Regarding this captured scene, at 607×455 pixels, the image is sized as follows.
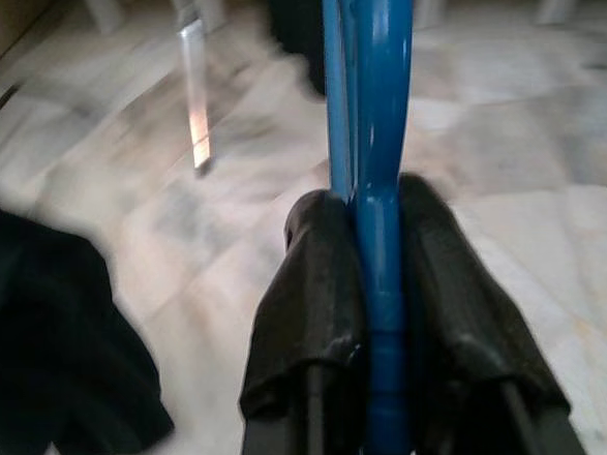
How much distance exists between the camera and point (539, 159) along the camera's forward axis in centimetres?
100.5

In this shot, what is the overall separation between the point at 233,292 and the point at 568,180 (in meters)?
0.804

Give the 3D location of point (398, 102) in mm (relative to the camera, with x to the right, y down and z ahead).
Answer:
(15, -20, 67)

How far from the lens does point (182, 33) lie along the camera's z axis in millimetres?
935

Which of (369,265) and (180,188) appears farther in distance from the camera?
(180,188)

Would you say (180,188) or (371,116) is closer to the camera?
(371,116)

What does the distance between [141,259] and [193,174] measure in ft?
0.860

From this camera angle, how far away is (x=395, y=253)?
0.071 m

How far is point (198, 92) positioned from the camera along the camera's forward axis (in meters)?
0.993

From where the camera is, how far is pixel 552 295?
32.03 inches

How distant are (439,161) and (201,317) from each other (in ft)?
2.191

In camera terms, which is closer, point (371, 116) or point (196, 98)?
point (371, 116)

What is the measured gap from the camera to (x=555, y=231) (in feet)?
2.913

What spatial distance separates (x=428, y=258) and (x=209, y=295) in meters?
0.832

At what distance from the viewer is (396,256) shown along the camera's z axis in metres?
0.071

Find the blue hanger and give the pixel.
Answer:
(376,132)

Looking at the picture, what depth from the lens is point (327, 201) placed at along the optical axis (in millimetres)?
83

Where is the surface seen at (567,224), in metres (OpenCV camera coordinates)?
(0.568, -0.006, 0.896)
